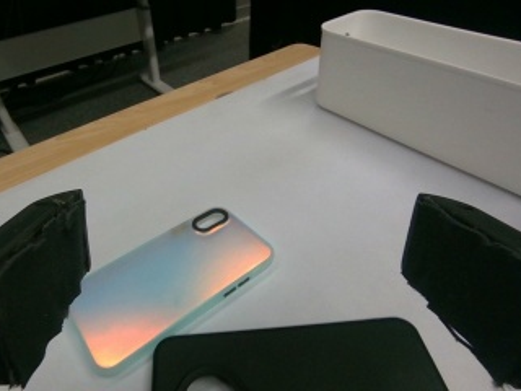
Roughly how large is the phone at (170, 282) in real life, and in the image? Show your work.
True span: about 14.5 cm
Endpoints: (81, 336), (253, 233)
Span in the image = sqrt((253 - 81)^2 + (336 - 233)^2) = 200 px
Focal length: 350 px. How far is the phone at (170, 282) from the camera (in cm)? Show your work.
Distance from the camera = focal length * true span / span in the image = 350 * 14.5 / 200 = 25.4 cm
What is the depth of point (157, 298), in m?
0.249
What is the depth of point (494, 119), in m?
0.292
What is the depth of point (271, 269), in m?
0.266
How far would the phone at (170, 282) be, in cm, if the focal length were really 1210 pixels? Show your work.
Distance from the camera = focal length * true span / span in the image = 1210 * 14.5 / 200 = 87.7 cm
